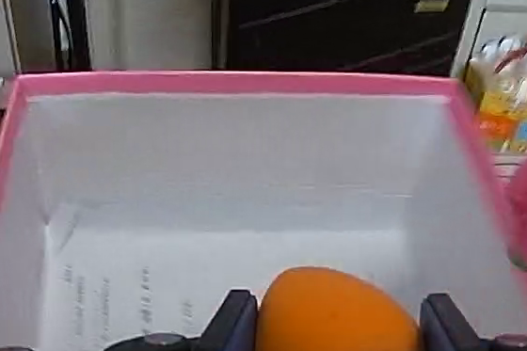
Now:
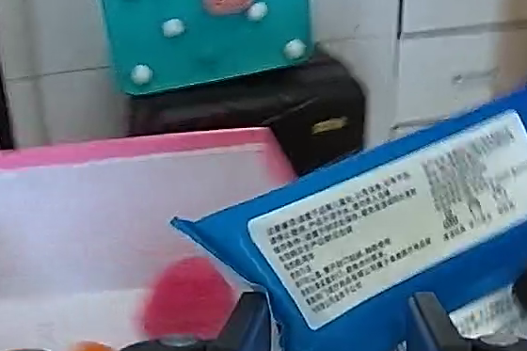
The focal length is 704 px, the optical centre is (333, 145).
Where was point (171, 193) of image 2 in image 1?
[326, 136]
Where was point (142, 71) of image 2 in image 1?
out of view
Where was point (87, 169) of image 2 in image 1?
[228, 100]
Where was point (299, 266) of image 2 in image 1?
out of view
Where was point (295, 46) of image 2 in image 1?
out of view
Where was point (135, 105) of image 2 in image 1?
out of view
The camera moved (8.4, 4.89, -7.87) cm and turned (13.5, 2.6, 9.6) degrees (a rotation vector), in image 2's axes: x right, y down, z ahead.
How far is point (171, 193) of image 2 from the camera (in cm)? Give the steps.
In image 1: (326, 136)
Lens distortion: small
Without the rotation = (326, 136) rotated by (-13.5, -2.6, -9.6) degrees = (306, 308)
Shift in x = 306 - 171 = 135 px
Pixels from centre = 306 - 333 = -27 px
Depth = (focal length * move right - pixels from centre * move ahead) / shift = (704 * 8.4 - (-27) * (-7.87)) / 135 = (5913.6 - 212.49) / 135 = 5701.11 / 135 = 42.2 cm
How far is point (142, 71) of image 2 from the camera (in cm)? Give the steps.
In image 1: out of view, so can't triangulate
Depth ~ 98.0 cm
